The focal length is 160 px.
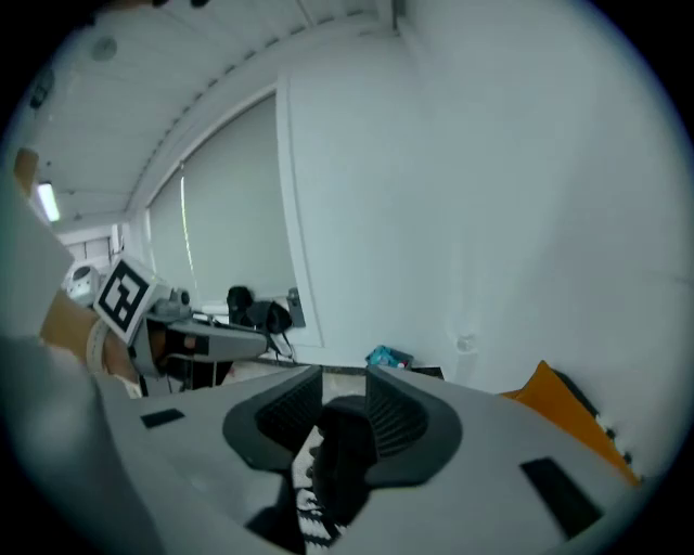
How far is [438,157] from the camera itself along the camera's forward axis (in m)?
0.681

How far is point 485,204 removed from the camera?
0.516m

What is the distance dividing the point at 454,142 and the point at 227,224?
1.788 meters

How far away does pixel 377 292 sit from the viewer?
953 millimetres

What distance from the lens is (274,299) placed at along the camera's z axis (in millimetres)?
1342

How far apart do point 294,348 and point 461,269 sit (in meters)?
1.282

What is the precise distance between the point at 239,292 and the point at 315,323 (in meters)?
0.801

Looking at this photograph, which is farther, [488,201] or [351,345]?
[351,345]

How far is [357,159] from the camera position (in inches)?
30.97

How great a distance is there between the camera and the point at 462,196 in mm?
648

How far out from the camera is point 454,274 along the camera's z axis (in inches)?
31.89

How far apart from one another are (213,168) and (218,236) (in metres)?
0.710

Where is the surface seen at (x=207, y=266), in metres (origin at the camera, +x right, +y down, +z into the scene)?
(-1.530, -0.148, 1.477)

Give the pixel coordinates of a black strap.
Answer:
[341, 444]

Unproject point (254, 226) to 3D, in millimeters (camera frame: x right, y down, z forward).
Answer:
(-768, -442, 1213)

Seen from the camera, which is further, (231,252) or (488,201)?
(231,252)

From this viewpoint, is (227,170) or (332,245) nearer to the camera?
(332,245)

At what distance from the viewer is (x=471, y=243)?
673 millimetres
